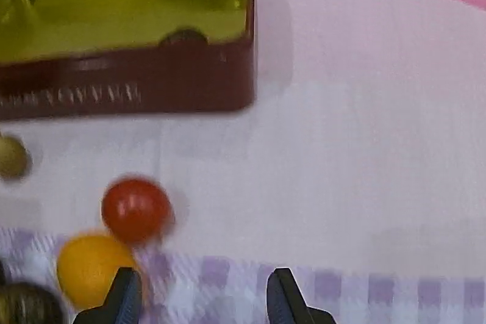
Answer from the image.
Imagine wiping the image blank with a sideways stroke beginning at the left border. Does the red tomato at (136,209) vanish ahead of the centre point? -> Yes
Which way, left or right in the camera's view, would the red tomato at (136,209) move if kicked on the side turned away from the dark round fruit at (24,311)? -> Left
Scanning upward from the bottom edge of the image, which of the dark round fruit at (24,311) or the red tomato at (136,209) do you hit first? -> The dark round fruit
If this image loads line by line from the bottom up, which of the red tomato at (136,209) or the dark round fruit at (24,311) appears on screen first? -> The dark round fruit
